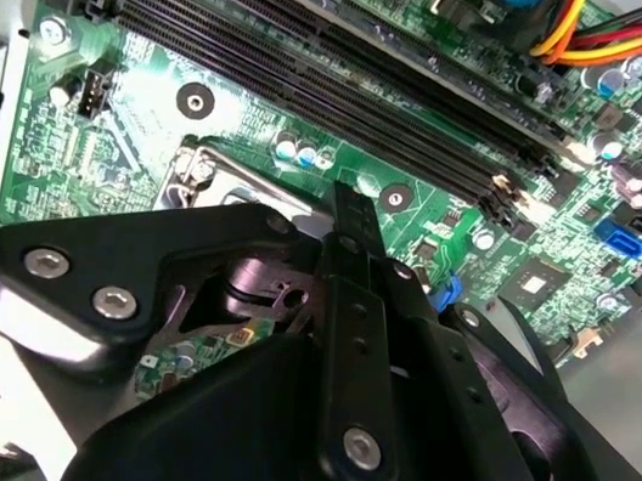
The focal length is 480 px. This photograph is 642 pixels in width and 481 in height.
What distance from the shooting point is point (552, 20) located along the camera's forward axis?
0.335ft

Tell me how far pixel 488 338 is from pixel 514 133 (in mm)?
72

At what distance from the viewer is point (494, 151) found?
161mm

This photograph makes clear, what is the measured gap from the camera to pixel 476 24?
0.387 ft

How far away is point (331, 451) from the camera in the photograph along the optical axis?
0.061 meters

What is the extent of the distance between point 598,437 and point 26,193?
182 millimetres

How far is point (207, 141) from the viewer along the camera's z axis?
6.19 inches

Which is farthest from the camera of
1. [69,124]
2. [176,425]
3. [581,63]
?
[69,124]

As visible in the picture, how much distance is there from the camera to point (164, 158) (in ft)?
0.525

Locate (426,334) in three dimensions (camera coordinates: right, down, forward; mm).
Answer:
(21, 19, 97)

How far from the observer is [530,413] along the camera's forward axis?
102 mm

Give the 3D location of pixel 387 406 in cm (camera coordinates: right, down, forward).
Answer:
(1.0, 2.5, 7.3)

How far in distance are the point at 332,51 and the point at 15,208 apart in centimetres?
12.5

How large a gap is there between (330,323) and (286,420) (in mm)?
20

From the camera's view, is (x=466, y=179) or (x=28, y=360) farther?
(x=466, y=179)

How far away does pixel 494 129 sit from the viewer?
153 millimetres

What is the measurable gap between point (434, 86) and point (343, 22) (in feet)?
0.157

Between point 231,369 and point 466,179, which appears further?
point 466,179

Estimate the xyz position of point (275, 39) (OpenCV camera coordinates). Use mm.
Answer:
(-13, -58, 139)

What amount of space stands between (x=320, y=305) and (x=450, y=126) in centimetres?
8.9

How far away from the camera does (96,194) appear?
16.7cm

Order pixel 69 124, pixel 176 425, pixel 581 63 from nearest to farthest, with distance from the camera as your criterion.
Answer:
pixel 176 425 → pixel 581 63 → pixel 69 124

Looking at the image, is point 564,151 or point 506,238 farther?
point 506,238
